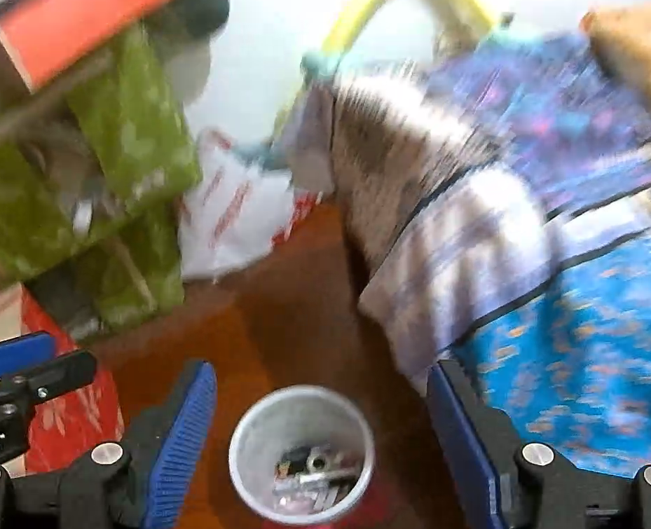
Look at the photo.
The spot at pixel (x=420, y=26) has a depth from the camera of 107.8 centimeters.
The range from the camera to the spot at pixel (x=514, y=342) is 30.9 centimeters.
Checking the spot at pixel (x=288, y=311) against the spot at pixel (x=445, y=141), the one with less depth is the spot at pixel (x=445, y=141).
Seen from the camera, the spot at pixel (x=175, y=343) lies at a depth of 87.2 centimeters.
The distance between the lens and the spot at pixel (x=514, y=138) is 34.8 centimeters.
